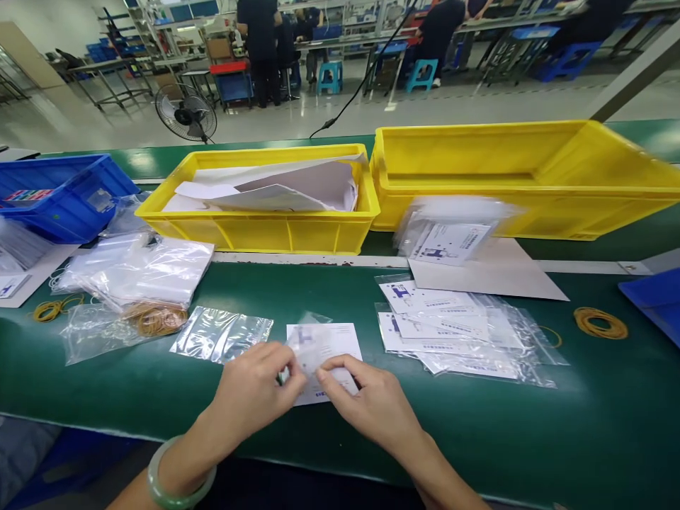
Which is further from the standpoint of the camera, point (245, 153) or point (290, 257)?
point (245, 153)

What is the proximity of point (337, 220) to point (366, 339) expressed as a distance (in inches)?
10.95

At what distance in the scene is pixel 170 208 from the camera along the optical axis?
16.18 inches

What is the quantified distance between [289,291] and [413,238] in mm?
290

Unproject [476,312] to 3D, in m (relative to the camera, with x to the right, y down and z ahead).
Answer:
(0.224, 0.131, 0.458)

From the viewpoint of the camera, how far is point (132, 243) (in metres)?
0.450

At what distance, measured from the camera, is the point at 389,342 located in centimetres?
40.4

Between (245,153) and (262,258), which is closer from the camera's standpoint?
(262,258)

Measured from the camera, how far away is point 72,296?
372 millimetres

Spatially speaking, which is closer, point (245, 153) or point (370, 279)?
point (370, 279)

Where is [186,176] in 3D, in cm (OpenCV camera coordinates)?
(-39.0, -27.3, 50.2)

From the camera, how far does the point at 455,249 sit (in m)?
0.508

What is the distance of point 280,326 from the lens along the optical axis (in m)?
0.398

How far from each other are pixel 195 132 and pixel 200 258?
1.298 metres

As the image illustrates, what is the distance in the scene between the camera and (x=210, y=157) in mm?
560

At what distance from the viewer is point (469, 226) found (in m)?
0.472

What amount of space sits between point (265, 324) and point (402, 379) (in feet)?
0.782

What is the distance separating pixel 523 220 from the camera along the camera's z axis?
59.2 centimetres

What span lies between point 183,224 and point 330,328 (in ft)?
1.510

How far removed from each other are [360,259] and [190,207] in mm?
399

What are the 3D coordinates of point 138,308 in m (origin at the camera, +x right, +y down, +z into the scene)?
(-0.378, 0.136, 0.345)
